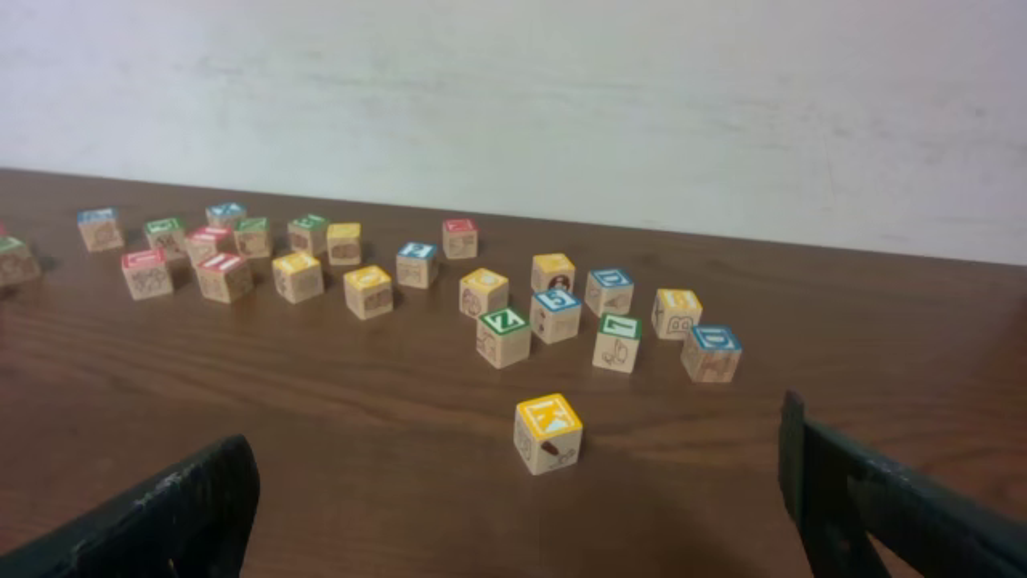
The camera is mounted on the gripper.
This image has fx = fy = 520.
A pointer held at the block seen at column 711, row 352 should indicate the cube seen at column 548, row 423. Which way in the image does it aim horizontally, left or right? Left
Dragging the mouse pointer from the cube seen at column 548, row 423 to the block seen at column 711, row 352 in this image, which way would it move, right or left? Right
